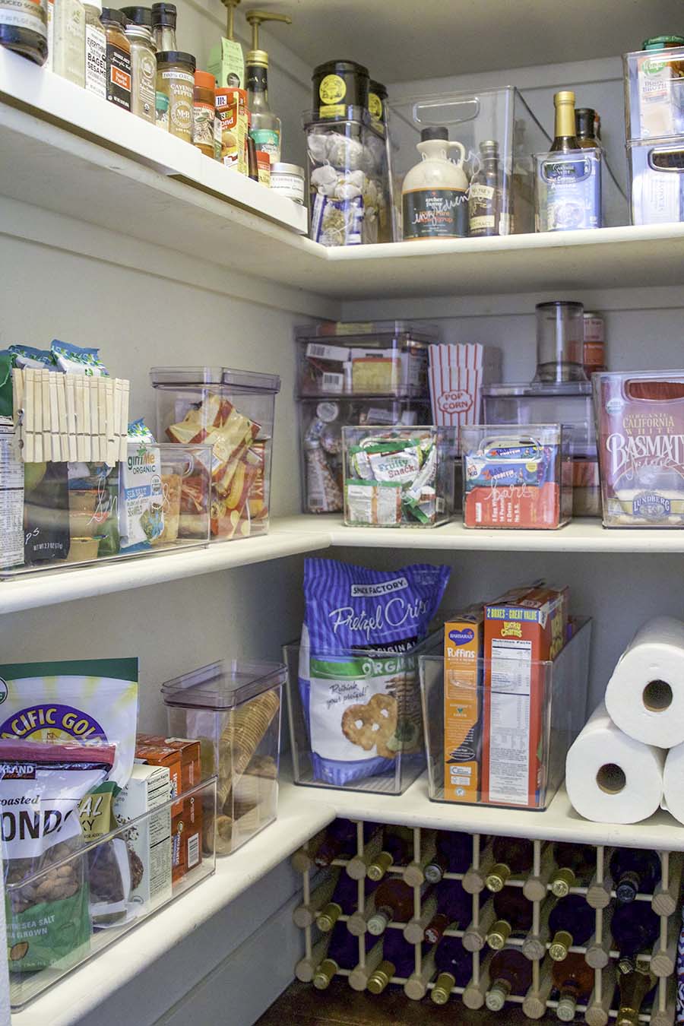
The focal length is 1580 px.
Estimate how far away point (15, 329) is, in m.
1.898
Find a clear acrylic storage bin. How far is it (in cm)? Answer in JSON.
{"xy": [77, 888], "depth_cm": 170.9}
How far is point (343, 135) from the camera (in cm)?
232.0
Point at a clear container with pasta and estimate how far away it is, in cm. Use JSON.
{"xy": [232, 743], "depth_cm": 205.1}
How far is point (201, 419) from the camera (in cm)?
206.7
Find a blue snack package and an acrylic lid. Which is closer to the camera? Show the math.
Blue snack package: pixel (364, 664), depth: about 231.6 cm
Acrylic lid: pixel (216, 378), depth: about 207.8 cm
Depths: 207.8 < 231.6
Closer: acrylic lid
